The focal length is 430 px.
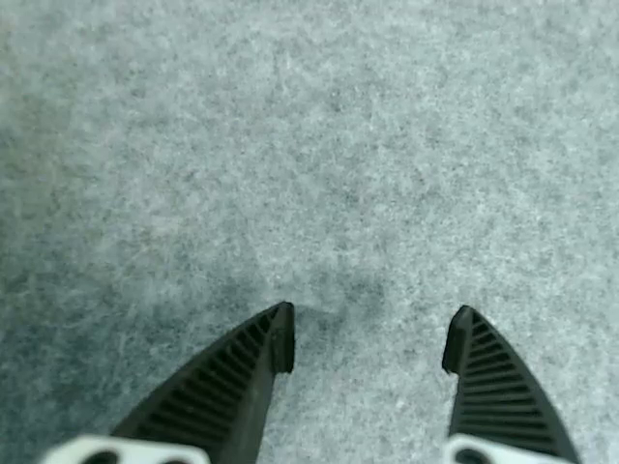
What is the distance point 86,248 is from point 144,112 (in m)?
0.05

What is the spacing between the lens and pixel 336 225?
14.8 cm

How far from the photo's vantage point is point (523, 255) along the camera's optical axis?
159mm

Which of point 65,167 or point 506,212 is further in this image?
point 506,212

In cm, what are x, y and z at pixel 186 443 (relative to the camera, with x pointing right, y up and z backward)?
(-2.4, -3.8, -7.8)

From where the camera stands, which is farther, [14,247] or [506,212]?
[506,212]

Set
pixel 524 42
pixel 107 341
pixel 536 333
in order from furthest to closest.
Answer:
pixel 524 42 > pixel 536 333 > pixel 107 341

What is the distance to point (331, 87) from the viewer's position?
16.1 cm

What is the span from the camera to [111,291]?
0.425ft

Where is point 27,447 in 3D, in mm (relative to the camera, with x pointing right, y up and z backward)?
(-78, -57, -115)

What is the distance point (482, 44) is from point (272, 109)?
95 millimetres

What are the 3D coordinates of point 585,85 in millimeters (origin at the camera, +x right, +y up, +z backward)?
(113, 63, -187)

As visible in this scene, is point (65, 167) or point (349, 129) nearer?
point (65, 167)

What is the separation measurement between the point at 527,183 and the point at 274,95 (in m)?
0.10

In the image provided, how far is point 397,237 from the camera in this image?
0.495 ft

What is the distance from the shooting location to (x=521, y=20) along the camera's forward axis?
189 millimetres

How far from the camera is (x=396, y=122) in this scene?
0.16 metres

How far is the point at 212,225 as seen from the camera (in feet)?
0.46

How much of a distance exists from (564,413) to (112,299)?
151mm

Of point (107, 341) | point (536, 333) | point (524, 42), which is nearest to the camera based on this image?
point (107, 341)

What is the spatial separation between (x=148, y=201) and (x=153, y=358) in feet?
0.16

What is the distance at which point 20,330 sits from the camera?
122 mm

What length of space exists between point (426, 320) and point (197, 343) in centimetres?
7.4
